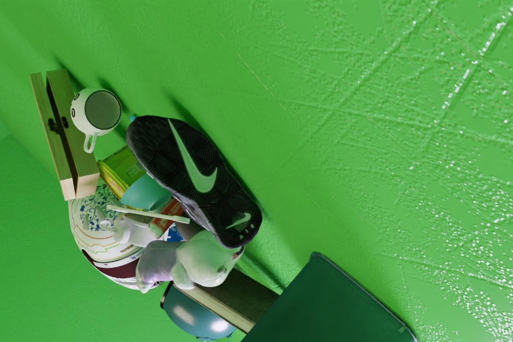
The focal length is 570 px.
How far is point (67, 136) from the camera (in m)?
1.17
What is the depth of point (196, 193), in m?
0.85
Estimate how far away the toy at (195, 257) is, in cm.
108.6
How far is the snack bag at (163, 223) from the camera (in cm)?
114.7
